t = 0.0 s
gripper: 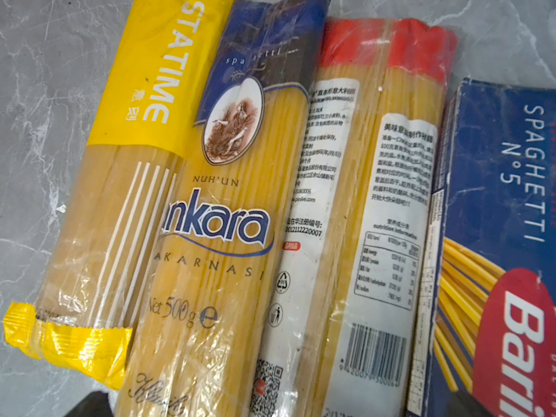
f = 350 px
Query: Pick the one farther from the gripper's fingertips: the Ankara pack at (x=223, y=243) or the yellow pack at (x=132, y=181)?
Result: The yellow pack
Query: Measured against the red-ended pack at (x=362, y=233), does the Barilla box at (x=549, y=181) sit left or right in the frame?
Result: Right
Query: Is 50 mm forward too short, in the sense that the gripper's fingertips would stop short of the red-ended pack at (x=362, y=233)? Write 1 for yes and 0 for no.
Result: 1
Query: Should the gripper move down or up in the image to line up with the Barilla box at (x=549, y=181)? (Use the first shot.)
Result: Up
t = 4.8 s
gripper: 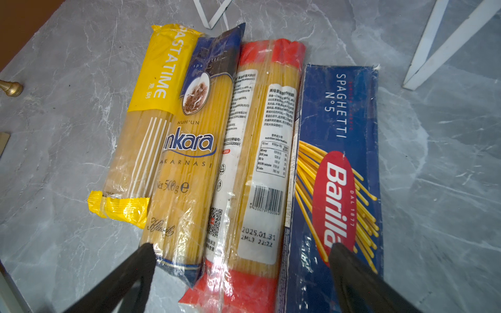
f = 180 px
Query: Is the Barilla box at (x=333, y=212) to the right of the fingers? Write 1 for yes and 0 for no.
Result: 1
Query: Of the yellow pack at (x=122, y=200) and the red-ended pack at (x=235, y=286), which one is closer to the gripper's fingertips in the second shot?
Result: The red-ended pack
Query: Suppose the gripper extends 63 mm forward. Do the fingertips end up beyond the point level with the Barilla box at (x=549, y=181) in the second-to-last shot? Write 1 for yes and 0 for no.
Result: 0
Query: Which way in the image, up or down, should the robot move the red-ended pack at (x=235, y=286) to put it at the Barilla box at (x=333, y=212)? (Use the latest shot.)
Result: Up
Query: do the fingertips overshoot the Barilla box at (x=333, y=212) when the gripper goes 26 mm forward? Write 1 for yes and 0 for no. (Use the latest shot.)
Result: 0
